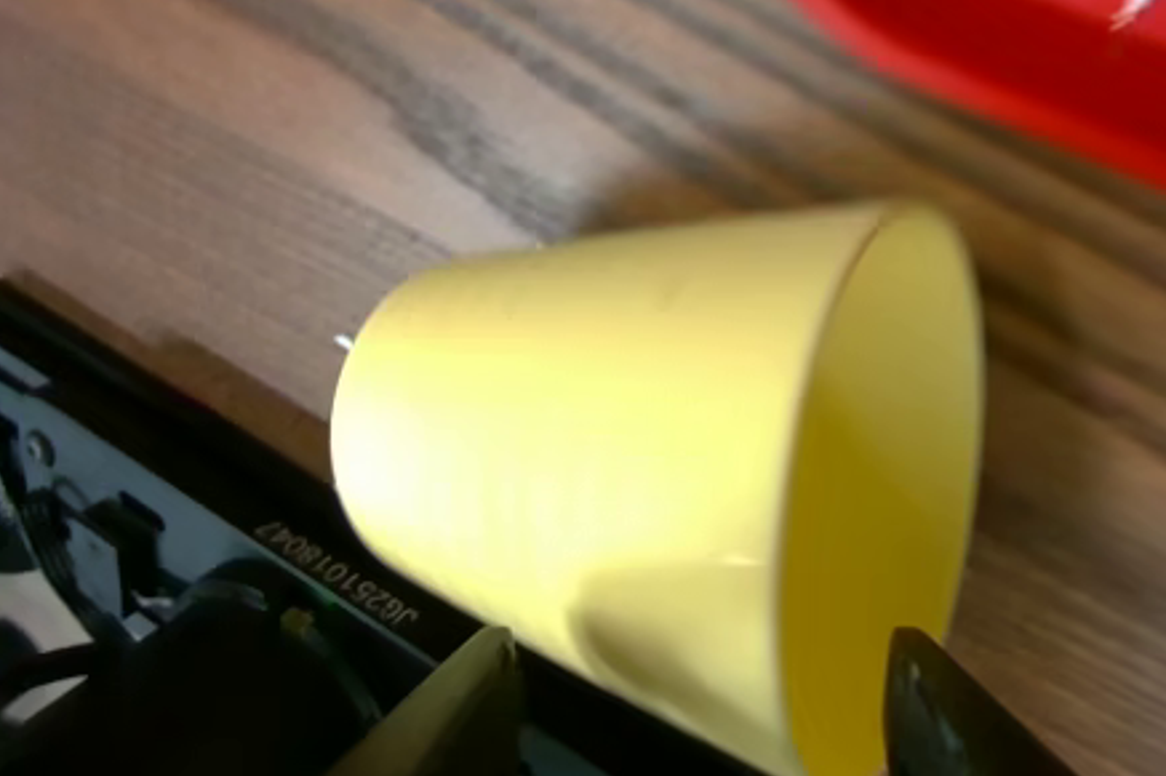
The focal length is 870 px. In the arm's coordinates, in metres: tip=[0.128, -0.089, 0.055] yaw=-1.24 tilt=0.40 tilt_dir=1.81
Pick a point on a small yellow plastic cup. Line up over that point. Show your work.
Small yellow plastic cup: at (657, 414)
Where the gripper would land: (700, 673)
Offset right in the picture ≈ -0.009 m
Offset up in the picture ≈ 0.026 m
Picture right, in the arm's axes = (cos(yaw), sin(yaw)) = (cos(-1.24), sin(-1.24)) = (0.325, -0.946)
Picture up, in the arm's axes = (-sin(yaw), cos(yaw)) = (0.946, 0.325)
Move = offset right × picture right + offset up × picture up = -0.009 × (0.325, -0.946) + 0.026 × (0.946, 0.325) = (0.022, 0.017) m
New position = tip + move = (0.128, -0.089) + (0.022, 0.017) = (0.150, -0.072) m
Distance to move = √(0.022² + 0.017²) = 0.028 m
Lined up before the move (within 0.02 m)? 0.028 ≥ 0.02, so no
